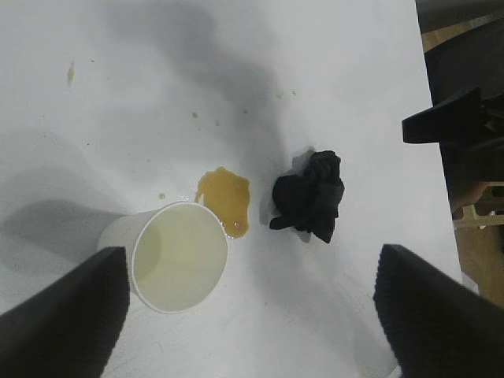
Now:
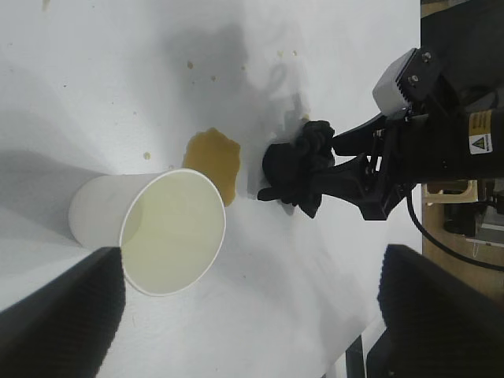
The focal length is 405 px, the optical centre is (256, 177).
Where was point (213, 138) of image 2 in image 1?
[221, 176]
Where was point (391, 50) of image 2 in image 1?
[395, 79]
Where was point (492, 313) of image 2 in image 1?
on the gripper
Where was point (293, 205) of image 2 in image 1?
[308, 232]
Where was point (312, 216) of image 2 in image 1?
[327, 241]
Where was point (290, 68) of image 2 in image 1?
[291, 107]
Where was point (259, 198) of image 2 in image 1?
[271, 227]
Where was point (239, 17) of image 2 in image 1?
[236, 70]
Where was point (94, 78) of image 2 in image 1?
[111, 135]
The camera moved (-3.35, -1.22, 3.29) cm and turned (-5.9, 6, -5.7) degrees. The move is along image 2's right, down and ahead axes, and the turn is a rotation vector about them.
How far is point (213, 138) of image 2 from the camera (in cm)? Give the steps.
Match in image 1: (221, 176)
Lens distortion: small
With the camera's turn undone = (221, 176) rotated by (5.9, -6, 5.7) degrees = (180, 128)
Shift in x = 180 - 213 = -33 px
Pixels from centre = 180 - 256 = -76 px
Depth = (focal length * move right - pixels from centre * move ahead) / shift = (405 * (-3.35) - (-76) * 3.29) / (-33) = (-1356.75 - (-250.04)) / (-33) = -1106.71 / (-33) = 33.5 cm
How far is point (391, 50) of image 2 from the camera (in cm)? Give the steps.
Match in image 1: (395, 79)
Lens distortion: small
With the camera's turn undone = (395, 79) rotated by (5.9, -6, 5.7) degrees = (363, 50)
Shift in x = 363 - 391 = -28 px
Pixels from centre = 363 - 256 = 107 px
Depth = (focal length * move right - pixels from centre * move ahead) / shift = (405 * (-3.35) - 107 * 3.29) / (-28) = (-1356.75 - 352.03) / (-28) = -1708.78 / (-28) = 61.0 cm
